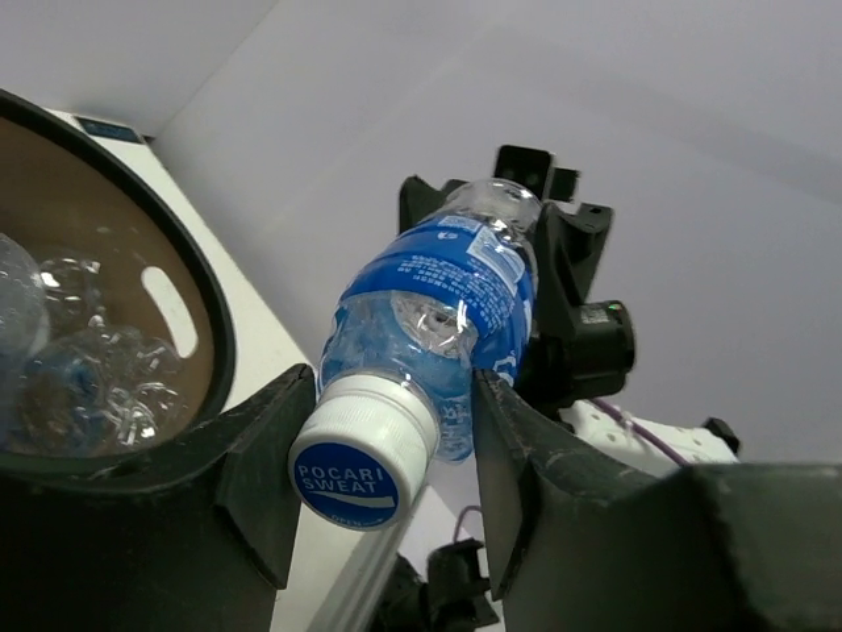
Estimate the distance from the camera to the white cap at 361,454. (in meters) Answer in a sentence. Answer: It's roughly 0.112 meters from the lens.
Identify whether the bottle at 437,310 is left or right of the gripper in the image. Tell me briefly. Answer: Right, judging by the image.
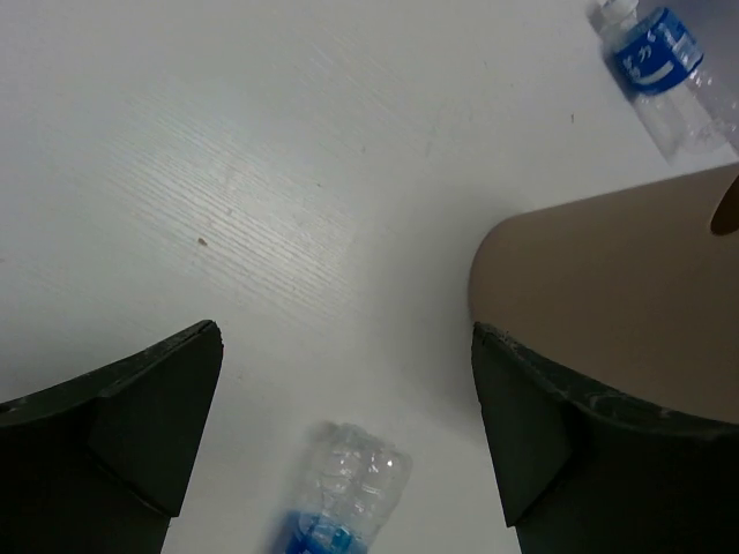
Estimate the distance from the camera to the bottle at 355,479. (in meters) Answer in a sentence. Answer: It's roughly 0.382 meters from the lens.
